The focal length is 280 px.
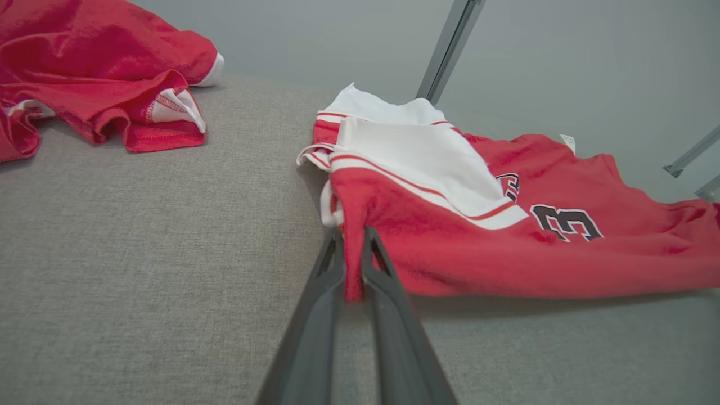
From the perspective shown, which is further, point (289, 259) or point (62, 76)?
point (62, 76)

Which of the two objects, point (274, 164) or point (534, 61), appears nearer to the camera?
point (274, 164)

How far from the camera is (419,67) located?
0.65 m

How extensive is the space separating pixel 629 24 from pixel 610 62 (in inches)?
3.55

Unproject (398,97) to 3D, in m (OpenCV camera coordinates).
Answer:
(0.097, -0.248, 0.697)

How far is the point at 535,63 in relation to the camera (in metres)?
0.67

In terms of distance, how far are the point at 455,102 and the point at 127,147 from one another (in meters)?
0.71

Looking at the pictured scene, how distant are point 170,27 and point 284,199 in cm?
22.5

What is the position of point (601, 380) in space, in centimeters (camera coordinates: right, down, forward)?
(15.7, 11.9, 17.1)

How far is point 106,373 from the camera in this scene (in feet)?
0.39

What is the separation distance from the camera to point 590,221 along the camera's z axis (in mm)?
259

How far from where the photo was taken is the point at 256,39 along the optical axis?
1.858 feet

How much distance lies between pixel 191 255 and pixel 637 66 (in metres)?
1.03

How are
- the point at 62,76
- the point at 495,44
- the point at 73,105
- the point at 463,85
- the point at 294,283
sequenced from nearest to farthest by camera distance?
the point at 294,283 → the point at 73,105 → the point at 62,76 → the point at 495,44 → the point at 463,85

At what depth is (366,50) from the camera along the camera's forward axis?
1.996 feet

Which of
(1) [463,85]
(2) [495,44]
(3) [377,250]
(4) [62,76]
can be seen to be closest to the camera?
(3) [377,250]

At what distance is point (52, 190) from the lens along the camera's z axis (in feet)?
0.56

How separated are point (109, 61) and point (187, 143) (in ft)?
0.36

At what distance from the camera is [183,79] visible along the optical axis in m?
0.24

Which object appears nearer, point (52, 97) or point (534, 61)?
point (52, 97)

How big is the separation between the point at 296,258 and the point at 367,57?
1.862 ft

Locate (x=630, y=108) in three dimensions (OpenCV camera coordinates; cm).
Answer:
(78.5, -25.5, 77.1)

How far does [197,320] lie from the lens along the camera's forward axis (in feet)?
0.47
